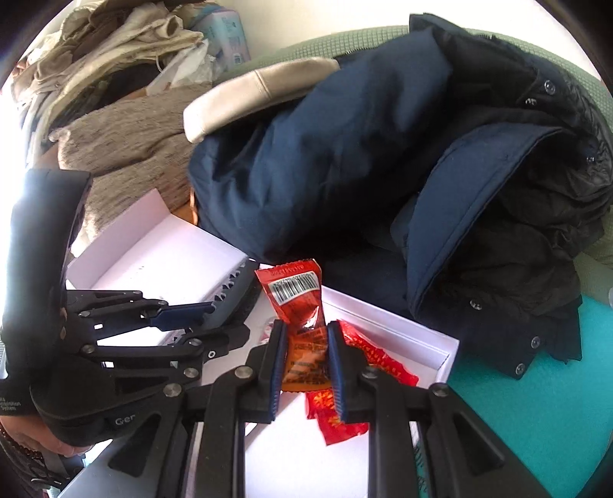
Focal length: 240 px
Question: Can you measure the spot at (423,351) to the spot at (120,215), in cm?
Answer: around 45.5 cm

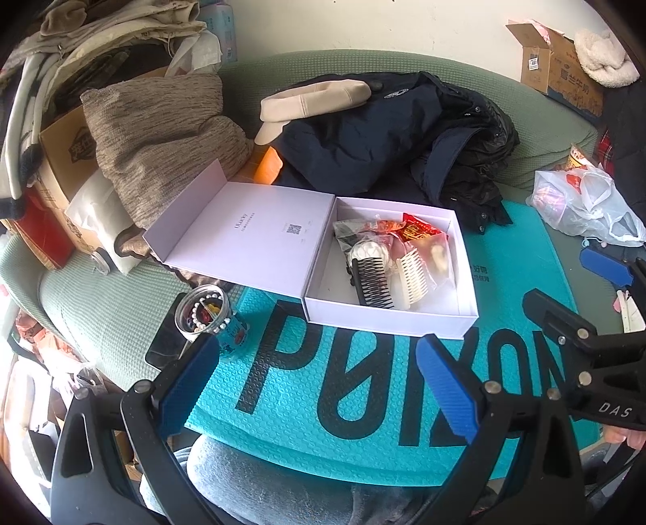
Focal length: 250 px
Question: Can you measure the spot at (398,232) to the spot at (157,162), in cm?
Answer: around 43.5 cm

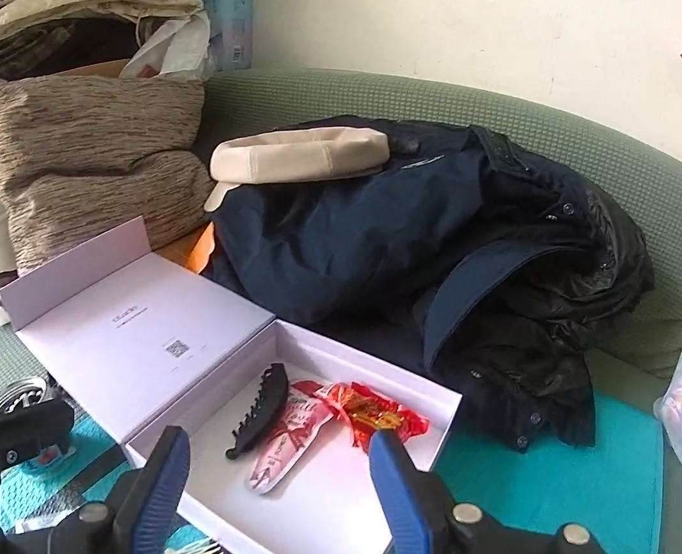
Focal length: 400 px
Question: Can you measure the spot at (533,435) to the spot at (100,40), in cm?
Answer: around 89.5 cm

